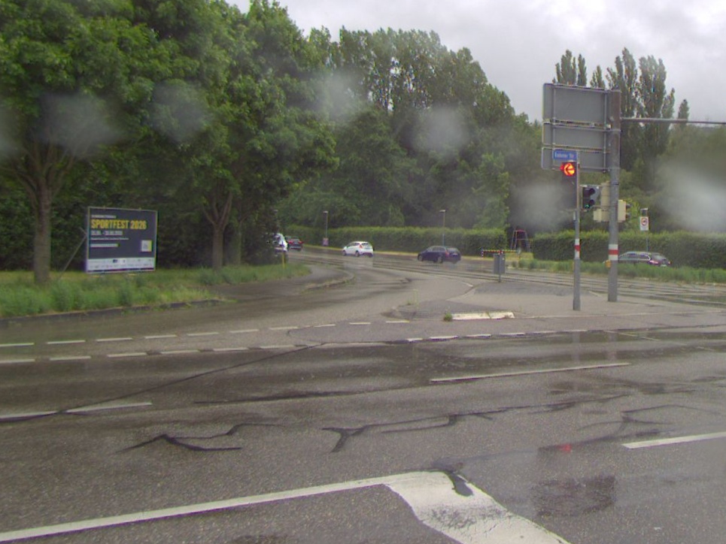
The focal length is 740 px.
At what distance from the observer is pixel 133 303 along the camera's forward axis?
17.9 meters

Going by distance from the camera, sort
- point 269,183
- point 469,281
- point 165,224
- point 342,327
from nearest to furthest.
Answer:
point 342,327
point 469,281
point 269,183
point 165,224

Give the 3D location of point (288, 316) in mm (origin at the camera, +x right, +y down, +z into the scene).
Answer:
(-1387, 817, 14648)

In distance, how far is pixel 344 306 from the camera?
1669 cm

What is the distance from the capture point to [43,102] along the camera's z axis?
21.3 metres

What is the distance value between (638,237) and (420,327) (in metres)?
46.2

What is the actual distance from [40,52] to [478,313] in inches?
483

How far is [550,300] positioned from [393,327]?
6478mm

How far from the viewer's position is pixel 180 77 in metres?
21.7

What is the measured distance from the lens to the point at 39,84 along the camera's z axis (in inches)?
764

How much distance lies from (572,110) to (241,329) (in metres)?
12.7

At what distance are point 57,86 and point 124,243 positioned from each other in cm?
910

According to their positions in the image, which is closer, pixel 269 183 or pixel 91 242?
pixel 91 242

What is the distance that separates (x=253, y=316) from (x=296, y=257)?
927 inches

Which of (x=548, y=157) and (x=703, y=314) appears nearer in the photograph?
(x=703, y=314)

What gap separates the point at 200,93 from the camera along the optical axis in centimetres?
2338

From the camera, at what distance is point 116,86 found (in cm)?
2009

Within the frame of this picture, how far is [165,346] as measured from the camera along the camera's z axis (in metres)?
11.4

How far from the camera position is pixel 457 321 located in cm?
1391

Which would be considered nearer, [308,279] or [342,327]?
[342,327]

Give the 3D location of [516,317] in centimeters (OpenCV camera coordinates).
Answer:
(310, 89, 1472)

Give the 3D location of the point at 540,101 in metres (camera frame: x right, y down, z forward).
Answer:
(5.12, -4.74, 20.74)

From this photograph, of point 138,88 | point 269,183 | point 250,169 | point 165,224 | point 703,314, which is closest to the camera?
point 703,314
